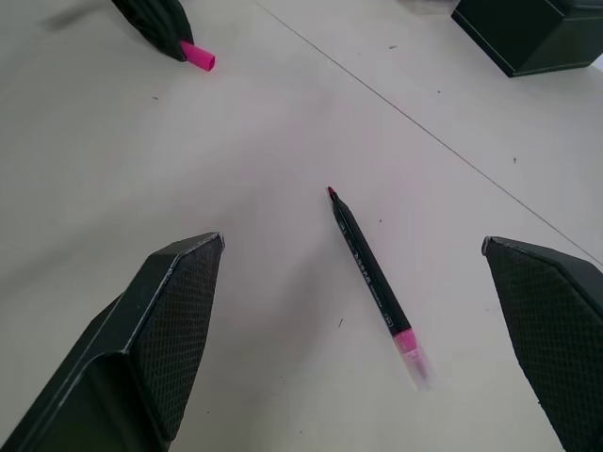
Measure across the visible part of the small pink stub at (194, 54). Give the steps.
Physical size: about 2.5 cm
Opposite edges: (182, 48), (214, 64)
Apparent size = sqrt((214 - 182)^2 + (64 - 48)^2) = 36 px
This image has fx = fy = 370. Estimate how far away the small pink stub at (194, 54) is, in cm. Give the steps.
Distance = focal length * physical size / apparent size = 370 * 2.5 / 36 = 25.7 cm
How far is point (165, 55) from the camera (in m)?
0.280
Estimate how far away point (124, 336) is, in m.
0.058
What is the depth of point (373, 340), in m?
0.211
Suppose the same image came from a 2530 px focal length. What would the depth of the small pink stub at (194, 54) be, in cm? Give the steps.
Distance = focal length * physical size / apparent size = 2530 * 2.5 / 36 = 175.7 cm
